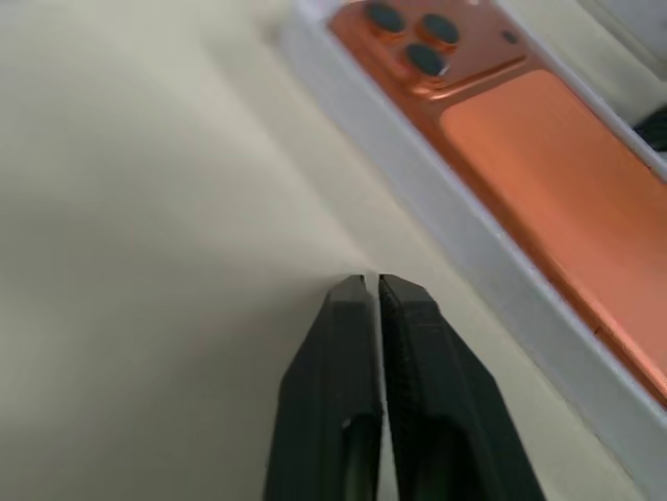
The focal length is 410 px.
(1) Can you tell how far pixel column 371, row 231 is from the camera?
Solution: About 11.1 cm
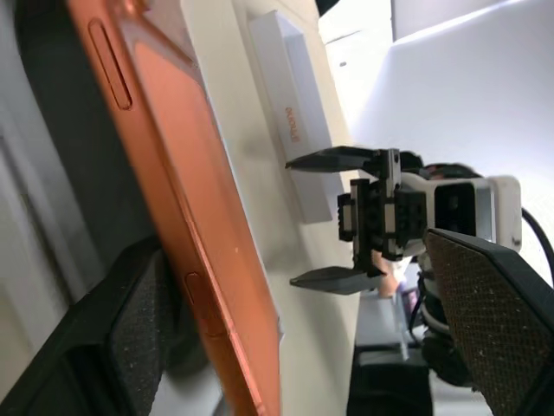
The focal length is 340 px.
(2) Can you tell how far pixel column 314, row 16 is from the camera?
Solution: About 64.4 cm
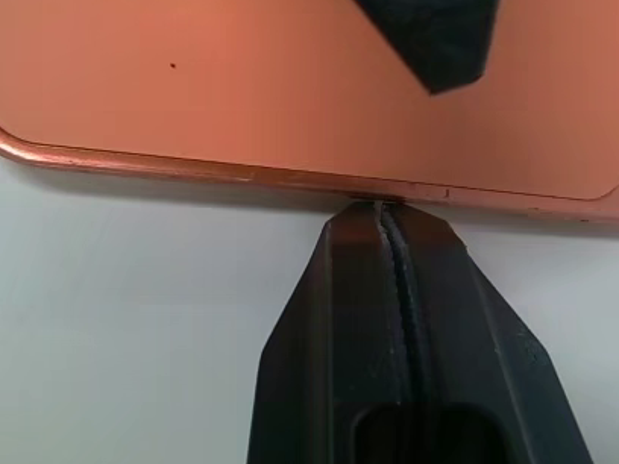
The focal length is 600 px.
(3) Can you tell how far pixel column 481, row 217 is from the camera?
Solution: About 10.8 cm
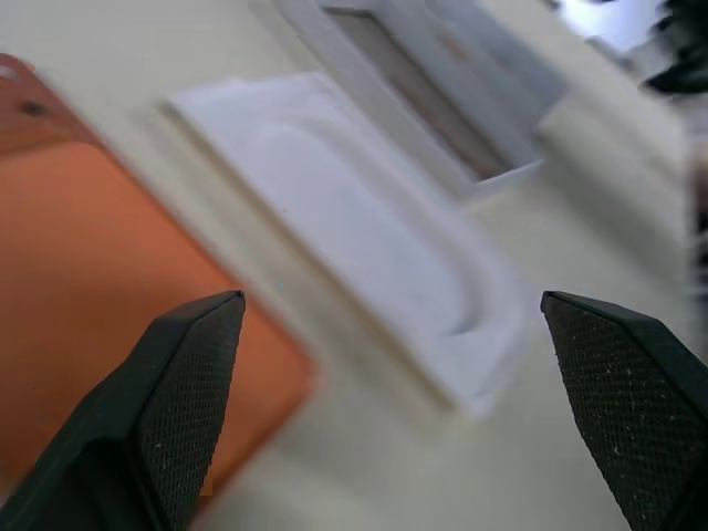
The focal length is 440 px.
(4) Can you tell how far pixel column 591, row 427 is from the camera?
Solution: About 8.1 cm
